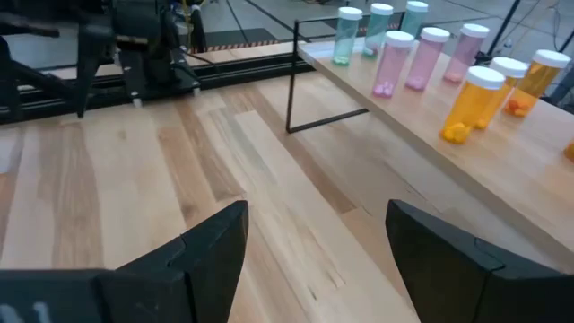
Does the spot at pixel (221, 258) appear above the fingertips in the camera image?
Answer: no
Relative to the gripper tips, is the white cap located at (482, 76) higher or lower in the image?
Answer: higher
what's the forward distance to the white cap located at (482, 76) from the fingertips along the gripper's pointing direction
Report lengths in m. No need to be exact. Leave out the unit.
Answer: 0.14
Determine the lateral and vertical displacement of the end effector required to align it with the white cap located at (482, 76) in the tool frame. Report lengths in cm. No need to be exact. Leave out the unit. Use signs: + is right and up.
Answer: (14, 4)
